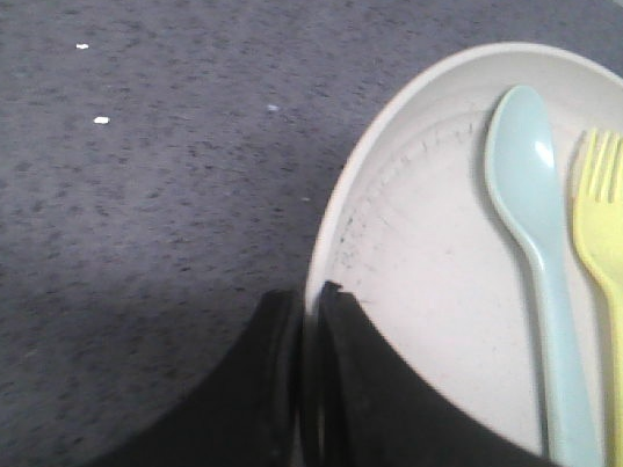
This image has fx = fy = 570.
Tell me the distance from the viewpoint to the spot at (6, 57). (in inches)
The spot at (6, 57) appears at a camera distance of 9.3 inches.

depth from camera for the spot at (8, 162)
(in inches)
The z-distance from the camera to the spot at (8, 162) is 8.8 inches.

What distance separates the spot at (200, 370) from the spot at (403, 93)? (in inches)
The direct distance between the spot at (200, 370) and the spot at (403, 93) works out to 5.4 inches.

